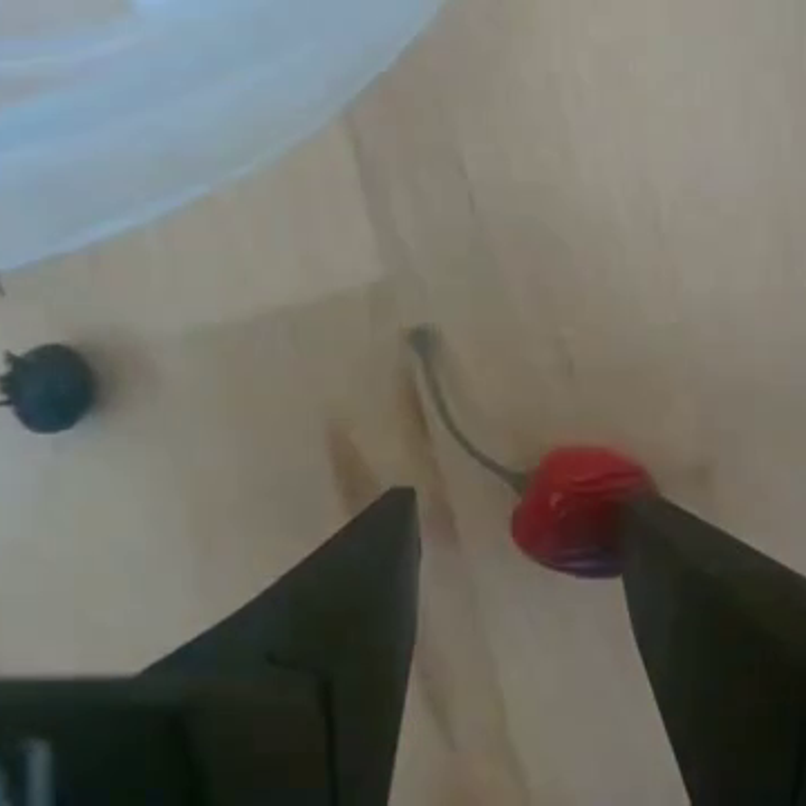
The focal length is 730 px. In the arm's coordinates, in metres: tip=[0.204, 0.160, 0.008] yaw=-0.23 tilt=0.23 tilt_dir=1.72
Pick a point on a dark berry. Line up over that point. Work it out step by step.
Dark berry: at (52, 386)
Where the gripper would land: (531, 507)
Gap right in the picture ≈ -0.080 m
Gap up in the picture ≈ 0.019 m
Picture right, in the arm's axes = (cos(yaw), sin(yaw)) = (cos(-0.23), sin(-0.23)) = (0.974, -0.228)
Picture up, in the arm's axes = (-sin(yaw), cos(yaw)) = (0.228, 0.974)
Move = gap right × picture right + gap up × picture up = -0.080 × (0.974, -0.228) + 0.019 × (0.228, 0.974) = (-0.074, 0.037) m
Goal = tip + move = (0.204, 0.160) + (-0.074, 0.037) = (0.130, 0.197) m
Length of the move = √((-0.074)² + 0.037²) = 0.083 m
Lined up before the move (within 0.02 m)? 0.083 ≥ 0.02, so no
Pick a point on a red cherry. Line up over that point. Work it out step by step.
Red cherry: at (578, 504)
Where the gripper would land: (531, 507)
Gap right in the picture ≈ 0.008 m
Gap up in the picture ≈ 0.001 m
Picture right, in the arm's axes = (cos(yaw), sin(yaw)) = (cos(-0.23), sin(-0.23)) = (0.974, -0.228)
Picture up, in the arm's axes = (-sin(yaw), cos(yaw)) = (0.228, 0.974)
Move = gap right × picture right + gap up × picture up = 0.008 × (0.974, -0.228) + 0.001 × (0.228, 0.974) = (0.008, -0.001) m
Goal = tip + move = (0.204, 0.160) + (0.008, -0.001) = (0.212, 0.159) m
Length of the move = √(0.008² + (-0.001)²) = 0.008 m
Lined up before the move (within 0.02 m)? 0.008 < 0.02, so yes
